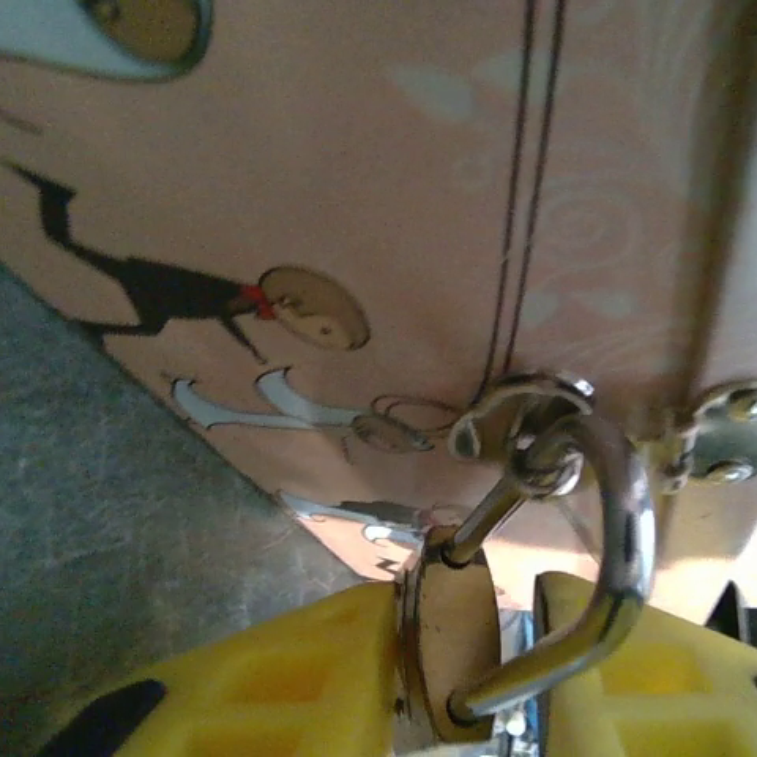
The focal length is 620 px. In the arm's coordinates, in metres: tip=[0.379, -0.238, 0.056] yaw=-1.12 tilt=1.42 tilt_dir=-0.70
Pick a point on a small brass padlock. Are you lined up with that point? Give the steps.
Small brass padlock: at (451, 639)
Going straight down, the gripper lands at: (216, 593)
Error right in the picture ≈ -0.014 m (measured parallel to the ground, though from here the point appears right of the landing spot)
Error up in the picture ≈ 0.002 m
Picture right, in the arm's axes = (cos(yaw), sin(yaw)) = (cos(-1.12), sin(-1.12)) = (0.436, -0.900)
Picture up, in the arm's axes = (-sin(yaw), cos(yaw)) = (0.900, 0.436)
Move = error right * picture right + error up * picture up = -0.014 * (0.436, -0.900) + 0.002 * (0.900, 0.436) = (-0.004, 0.013) m
Goal = tip + move = (0.379, -0.238) + (-0.004, 0.013) = (0.375, -0.225) m
Length of the move = sqrt((-0.004)^2 + 0.013^2) = 0.014 m
Lined up (within 0.02 m)? 0.014 < 0.02, so yes
